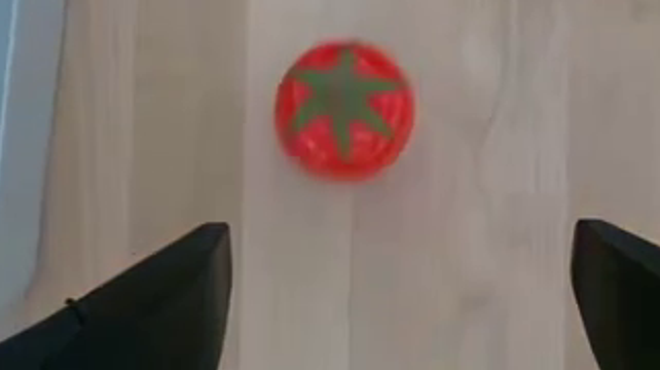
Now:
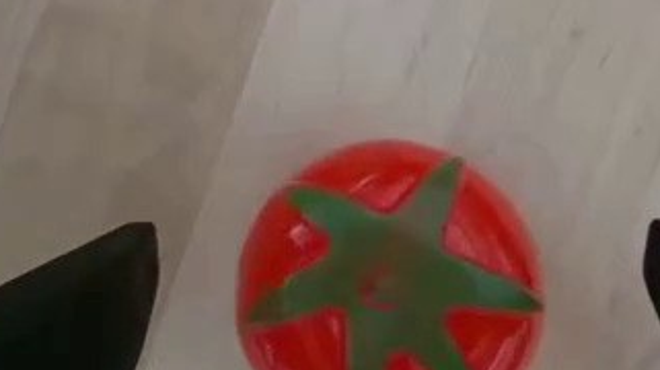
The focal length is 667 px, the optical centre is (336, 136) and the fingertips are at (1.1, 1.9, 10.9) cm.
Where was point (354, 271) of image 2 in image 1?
[326, 96]
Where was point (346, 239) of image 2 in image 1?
[319, 86]
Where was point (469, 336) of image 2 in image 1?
[380, 106]
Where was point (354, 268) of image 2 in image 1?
[326, 95]
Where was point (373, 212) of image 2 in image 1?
[331, 77]
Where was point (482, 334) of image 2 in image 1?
[385, 103]
